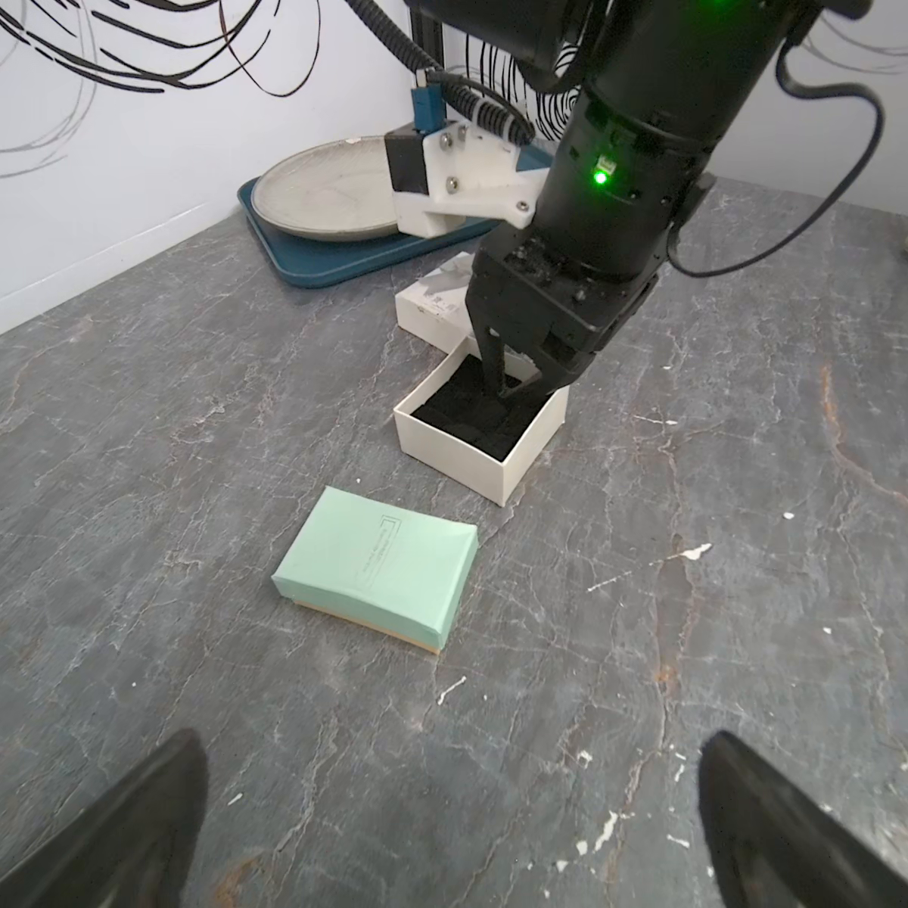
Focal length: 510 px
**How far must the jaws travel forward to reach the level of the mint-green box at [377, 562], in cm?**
12.0 cm.

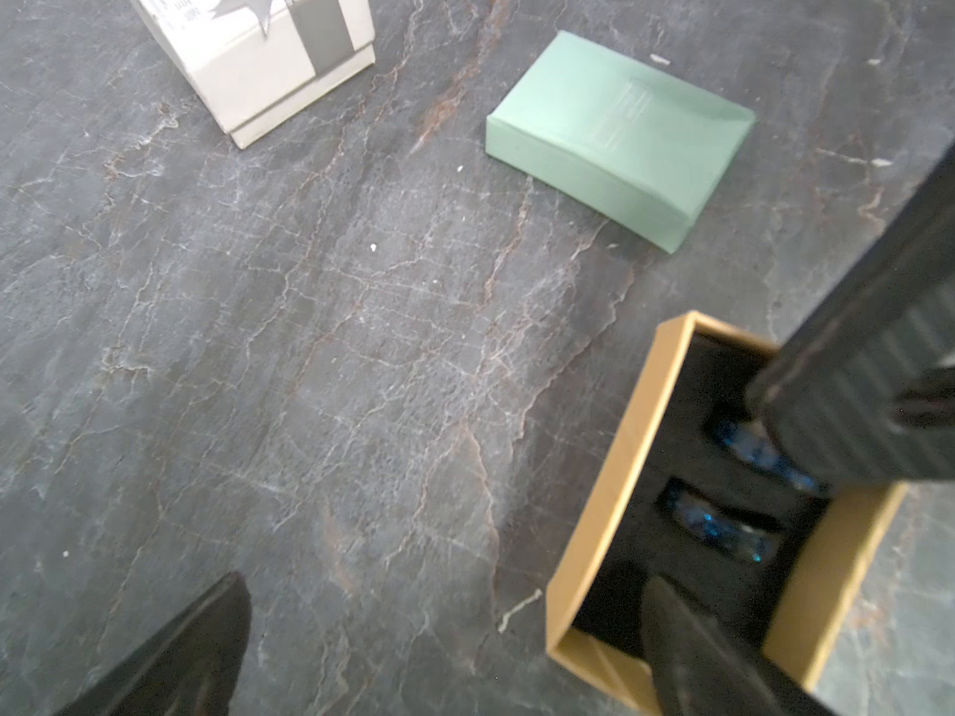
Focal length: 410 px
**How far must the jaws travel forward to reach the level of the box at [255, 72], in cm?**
12.5 cm.

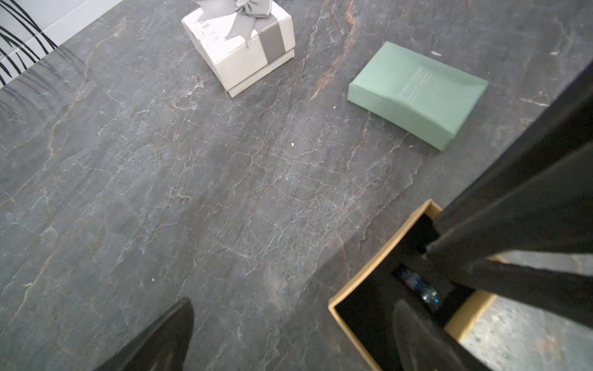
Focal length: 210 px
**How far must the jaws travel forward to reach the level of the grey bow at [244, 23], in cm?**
14.9 cm.

